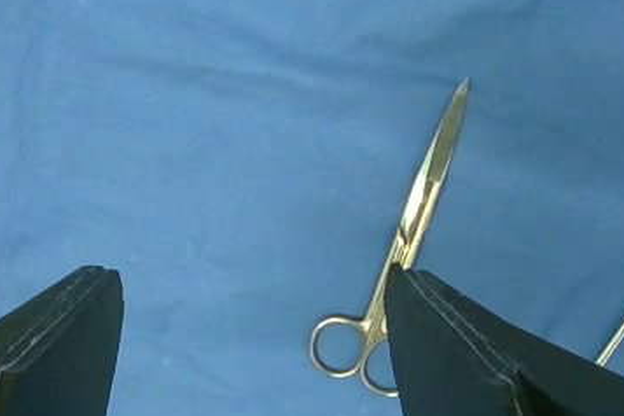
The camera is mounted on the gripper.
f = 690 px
How much reach is still needed along the approach axis to get level with the instrument near <371, 329>?
Answer:
Approximately 0.060 meters
How should I move, left or right, to get my gripper in line with the instrument near <371, 329>?
Answer:
Right
